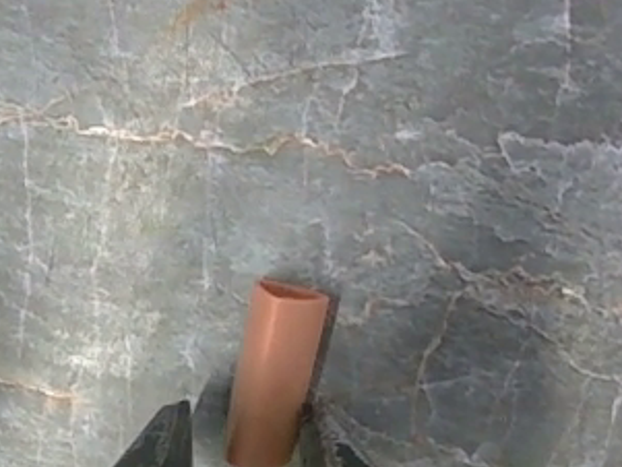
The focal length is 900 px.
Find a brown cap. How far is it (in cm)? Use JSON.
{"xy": [280, 362], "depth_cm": 14.7}
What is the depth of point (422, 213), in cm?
14.3
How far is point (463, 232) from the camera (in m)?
0.142
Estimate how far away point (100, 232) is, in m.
0.155
